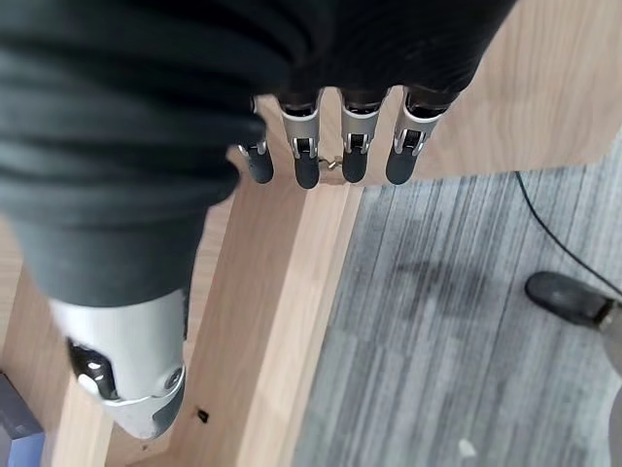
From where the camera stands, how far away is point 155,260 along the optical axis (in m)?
0.060

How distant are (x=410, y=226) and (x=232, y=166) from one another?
65.6cm

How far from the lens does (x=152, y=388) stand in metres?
0.085

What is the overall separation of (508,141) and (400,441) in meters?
0.581

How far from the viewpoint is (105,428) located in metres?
0.366

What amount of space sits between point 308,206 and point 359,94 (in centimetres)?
60.0

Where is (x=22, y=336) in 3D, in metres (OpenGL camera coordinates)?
(-0.446, -0.145, -0.487)

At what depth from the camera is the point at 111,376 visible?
7.7 cm

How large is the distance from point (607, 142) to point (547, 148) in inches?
2.73

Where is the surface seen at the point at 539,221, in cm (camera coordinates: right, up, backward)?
(44.1, 4.6, -55.7)

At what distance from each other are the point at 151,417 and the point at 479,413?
0.651 metres

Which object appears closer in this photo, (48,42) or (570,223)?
(48,42)

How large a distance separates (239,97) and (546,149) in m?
0.564

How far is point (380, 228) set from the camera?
2.296 feet

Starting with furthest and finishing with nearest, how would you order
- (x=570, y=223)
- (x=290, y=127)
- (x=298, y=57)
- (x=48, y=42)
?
(x=570, y=223), (x=290, y=127), (x=298, y=57), (x=48, y=42)

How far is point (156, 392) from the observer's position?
8.8 cm

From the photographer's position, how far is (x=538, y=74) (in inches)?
12.37

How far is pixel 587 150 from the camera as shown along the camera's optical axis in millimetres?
441

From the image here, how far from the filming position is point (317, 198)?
2.300 ft

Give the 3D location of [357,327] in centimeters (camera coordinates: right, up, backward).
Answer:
(13.5, -18.3, -69.4)

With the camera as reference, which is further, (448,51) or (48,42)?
(448,51)

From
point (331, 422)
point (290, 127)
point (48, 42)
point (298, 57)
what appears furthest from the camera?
point (331, 422)

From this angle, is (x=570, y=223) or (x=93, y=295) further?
(x=570, y=223)
